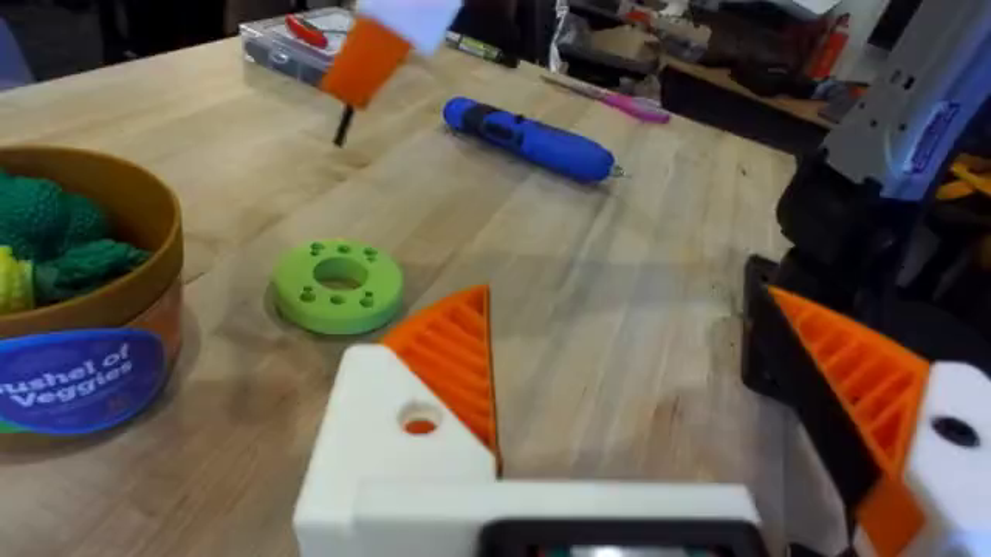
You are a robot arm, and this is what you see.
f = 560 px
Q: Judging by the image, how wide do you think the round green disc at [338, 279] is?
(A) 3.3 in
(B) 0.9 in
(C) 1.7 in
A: A
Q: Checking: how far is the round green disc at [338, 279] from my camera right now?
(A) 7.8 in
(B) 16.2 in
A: B
